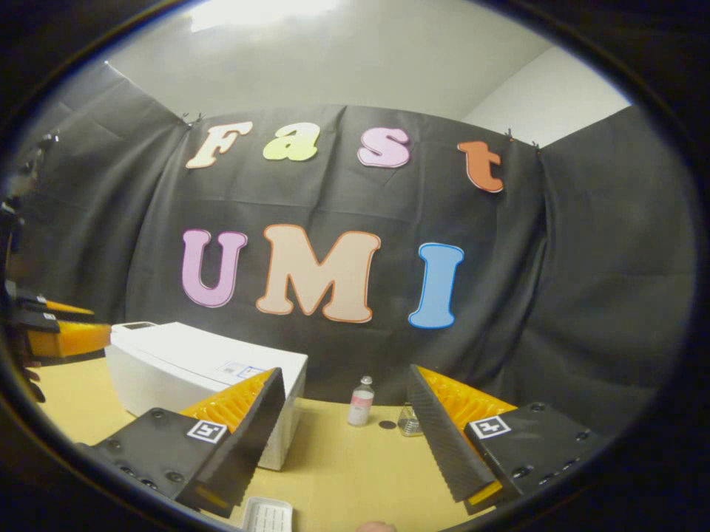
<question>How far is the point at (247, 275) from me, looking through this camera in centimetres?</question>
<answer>Around 70.3 cm</answer>
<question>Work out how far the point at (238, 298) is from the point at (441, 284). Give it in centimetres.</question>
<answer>Around 65.3 cm</answer>
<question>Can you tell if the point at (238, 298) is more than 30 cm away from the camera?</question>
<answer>Yes</answer>
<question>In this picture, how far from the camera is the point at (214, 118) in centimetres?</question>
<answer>Around 81.7 cm</answer>
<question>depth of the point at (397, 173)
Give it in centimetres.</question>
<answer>Around 75.7 cm</answer>
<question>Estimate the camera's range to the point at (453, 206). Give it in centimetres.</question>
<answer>Around 73.4 cm</answer>
